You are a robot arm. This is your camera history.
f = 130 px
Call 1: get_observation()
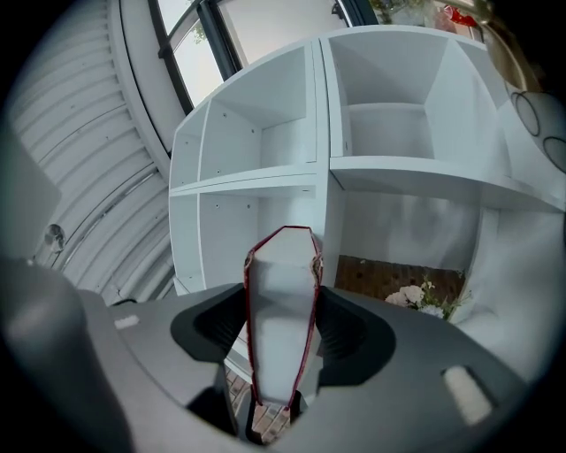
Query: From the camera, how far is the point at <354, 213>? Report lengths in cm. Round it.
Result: Looking through the camera, the point at <354, 213> is about 73 centimeters away.
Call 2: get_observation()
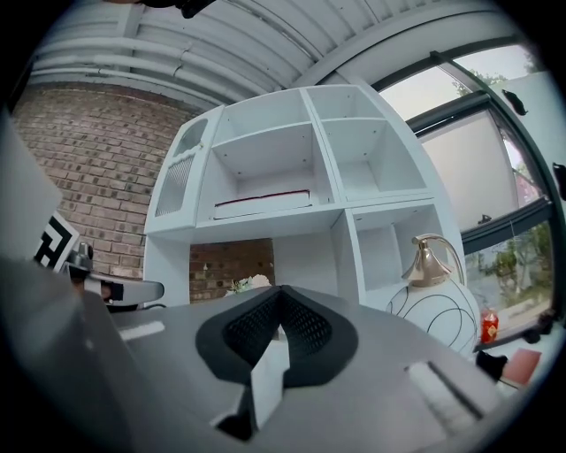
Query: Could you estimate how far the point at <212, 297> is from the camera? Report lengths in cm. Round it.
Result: The point at <212, 297> is at a depth of 71 centimeters.
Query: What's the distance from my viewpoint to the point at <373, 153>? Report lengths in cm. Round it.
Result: The point at <373, 153> is at a depth of 50 centimeters.
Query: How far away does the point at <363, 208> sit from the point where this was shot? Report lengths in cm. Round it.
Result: Measured from the camera, the point at <363, 208> is 28 centimeters away.
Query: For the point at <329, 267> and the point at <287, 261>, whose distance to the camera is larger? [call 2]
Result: Of the point at <329, 267> and the point at <287, 261>, the camera is farther from the point at <287, 261>.
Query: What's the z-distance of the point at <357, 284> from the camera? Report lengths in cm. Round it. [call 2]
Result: The point at <357, 284> sits 24 centimeters from the camera.
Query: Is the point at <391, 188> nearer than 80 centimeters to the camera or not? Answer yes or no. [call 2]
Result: yes
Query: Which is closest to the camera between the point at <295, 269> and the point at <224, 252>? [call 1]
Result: The nearer to the camera, of the point at <295, 269> and the point at <224, 252>, is the point at <295, 269>.
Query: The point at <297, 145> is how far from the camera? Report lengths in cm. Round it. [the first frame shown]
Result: The point at <297, 145> is at a depth of 42 centimeters.
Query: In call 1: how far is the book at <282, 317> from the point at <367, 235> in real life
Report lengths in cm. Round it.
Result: The actual distance between the point at <367, 235> and the book at <282, 317> is close to 85 centimeters.
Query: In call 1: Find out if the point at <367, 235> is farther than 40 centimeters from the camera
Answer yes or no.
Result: yes
